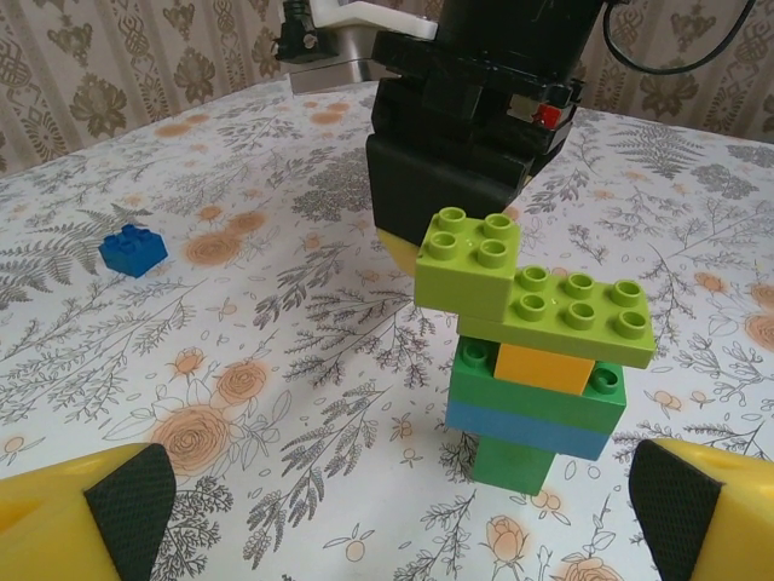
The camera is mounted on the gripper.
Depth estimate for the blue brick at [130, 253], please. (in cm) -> It's roughly 34 centimeters from the lens.
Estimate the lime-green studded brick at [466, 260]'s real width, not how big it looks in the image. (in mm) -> Somewhere near 31 millimeters.
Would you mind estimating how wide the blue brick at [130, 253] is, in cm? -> About 4 centimeters.
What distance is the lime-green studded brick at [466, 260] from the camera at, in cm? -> Close to 15 centimeters.
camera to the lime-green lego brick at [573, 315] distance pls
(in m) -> Somewhere near 0.15 meters.
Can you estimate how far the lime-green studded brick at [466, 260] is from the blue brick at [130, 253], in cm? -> ~28 centimeters
